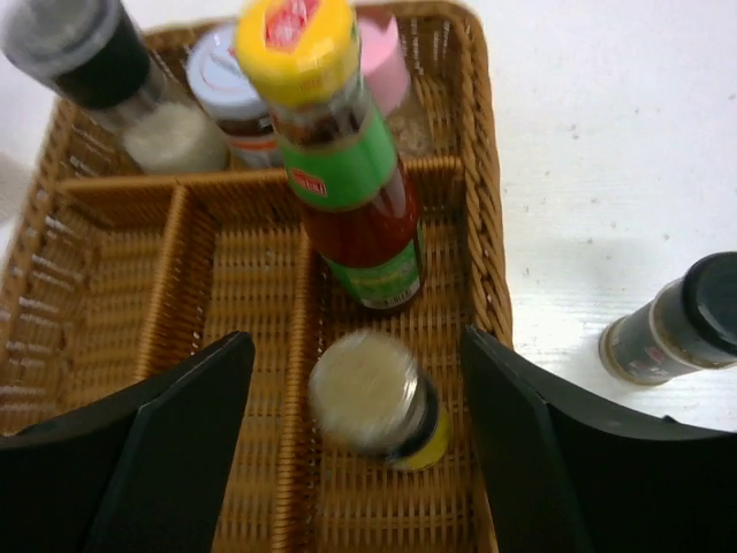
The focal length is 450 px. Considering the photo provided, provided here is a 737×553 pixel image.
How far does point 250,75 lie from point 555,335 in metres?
0.225

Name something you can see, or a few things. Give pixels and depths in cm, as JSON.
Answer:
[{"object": "blurred yellow-labelled jar", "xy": [374, 398], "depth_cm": 11.6}, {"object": "red sauce bottle", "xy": [352, 196], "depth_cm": 16.1}, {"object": "dark pepper bottle", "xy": [673, 323], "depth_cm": 17.9}]

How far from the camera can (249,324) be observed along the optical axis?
29.4 centimetres

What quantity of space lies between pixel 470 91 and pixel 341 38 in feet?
0.562

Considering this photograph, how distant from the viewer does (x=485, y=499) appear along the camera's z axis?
0.206 meters

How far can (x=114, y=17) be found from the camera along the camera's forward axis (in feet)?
0.723

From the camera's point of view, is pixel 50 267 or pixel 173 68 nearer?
pixel 50 267

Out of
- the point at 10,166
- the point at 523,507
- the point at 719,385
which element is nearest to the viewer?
the point at 523,507

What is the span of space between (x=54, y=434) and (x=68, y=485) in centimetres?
1.1

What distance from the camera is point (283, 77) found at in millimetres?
114

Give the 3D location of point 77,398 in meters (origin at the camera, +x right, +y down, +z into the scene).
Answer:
(-0.192, 0.077, 0.294)

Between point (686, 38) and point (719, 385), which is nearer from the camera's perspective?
point (719, 385)

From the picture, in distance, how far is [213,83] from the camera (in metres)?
0.241

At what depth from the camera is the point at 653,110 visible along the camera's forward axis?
309 millimetres

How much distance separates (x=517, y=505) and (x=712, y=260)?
13.6 centimetres

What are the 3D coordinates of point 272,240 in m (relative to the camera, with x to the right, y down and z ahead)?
(-0.068, -0.028, 0.312)

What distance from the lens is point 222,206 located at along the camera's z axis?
11.80 inches

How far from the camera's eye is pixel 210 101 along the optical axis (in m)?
0.239
